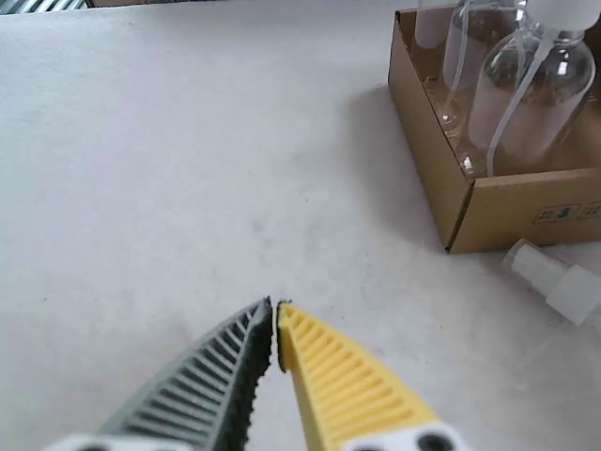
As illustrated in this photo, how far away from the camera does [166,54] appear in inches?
17.29

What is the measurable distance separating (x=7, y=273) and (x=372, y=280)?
0.800ft

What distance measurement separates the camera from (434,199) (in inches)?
11.16

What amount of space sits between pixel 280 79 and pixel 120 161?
0.16 m

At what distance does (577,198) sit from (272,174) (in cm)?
19.9

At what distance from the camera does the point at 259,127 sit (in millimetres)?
359

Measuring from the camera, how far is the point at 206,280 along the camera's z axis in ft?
0.89

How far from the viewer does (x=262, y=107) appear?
0.37m

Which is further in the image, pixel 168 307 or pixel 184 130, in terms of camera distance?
pixel 184 130

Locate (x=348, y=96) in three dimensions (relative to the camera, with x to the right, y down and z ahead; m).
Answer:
(0.042, -0.116, 0.374)

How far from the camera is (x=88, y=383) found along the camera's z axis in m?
0.24

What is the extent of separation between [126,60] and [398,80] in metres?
0.28

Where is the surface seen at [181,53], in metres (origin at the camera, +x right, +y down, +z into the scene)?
(-0.124, -0.181, 0.439)

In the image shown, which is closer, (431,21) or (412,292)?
(412,292)

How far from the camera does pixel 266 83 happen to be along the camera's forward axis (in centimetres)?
39.6

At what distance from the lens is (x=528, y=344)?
23.2 cm

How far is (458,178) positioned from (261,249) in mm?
130

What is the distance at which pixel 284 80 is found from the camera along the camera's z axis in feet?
1.30

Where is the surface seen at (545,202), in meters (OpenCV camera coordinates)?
(0.138, -0.015, 0.242)

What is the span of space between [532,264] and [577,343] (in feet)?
0.15
